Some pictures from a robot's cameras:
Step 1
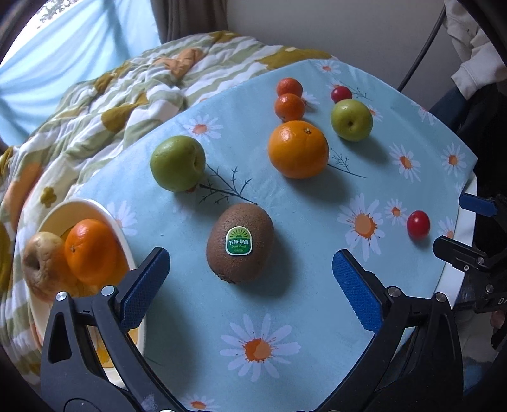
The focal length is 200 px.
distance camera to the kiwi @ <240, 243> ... 13.1 cm.
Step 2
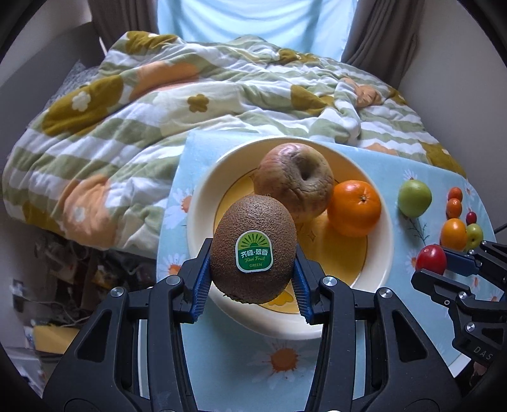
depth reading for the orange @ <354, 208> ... 15.5 cm.
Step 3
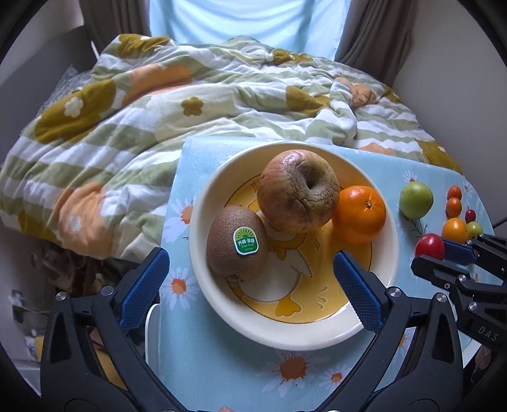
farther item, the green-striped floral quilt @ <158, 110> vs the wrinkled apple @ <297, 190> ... The green-striped floral quilt.
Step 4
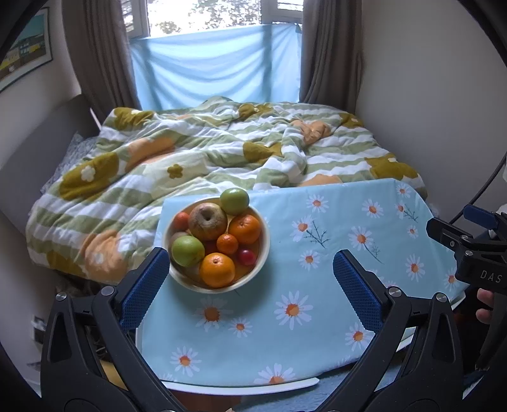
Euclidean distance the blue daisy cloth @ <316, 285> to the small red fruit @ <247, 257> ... 13.3 cm.
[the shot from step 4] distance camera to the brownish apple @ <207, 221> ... 33.6 cm.
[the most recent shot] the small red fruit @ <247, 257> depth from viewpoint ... 31.6 cm.
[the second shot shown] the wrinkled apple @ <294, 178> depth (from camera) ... 14.4 cm.
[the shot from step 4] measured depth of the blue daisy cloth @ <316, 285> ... 30.2 cm.
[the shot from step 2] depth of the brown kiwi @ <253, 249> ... 9.1 cm.
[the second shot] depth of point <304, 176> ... 15.4 cm.
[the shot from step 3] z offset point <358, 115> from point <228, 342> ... 52.9 cm.
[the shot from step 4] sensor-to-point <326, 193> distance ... 44.9 cm.
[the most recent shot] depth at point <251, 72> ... 129.4 cm.
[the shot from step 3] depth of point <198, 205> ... 15.7 cm.
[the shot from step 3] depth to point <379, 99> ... 73.0 cm.
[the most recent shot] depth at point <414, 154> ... 77.8 cm.
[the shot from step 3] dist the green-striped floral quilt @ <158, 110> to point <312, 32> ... 121.6 cm.
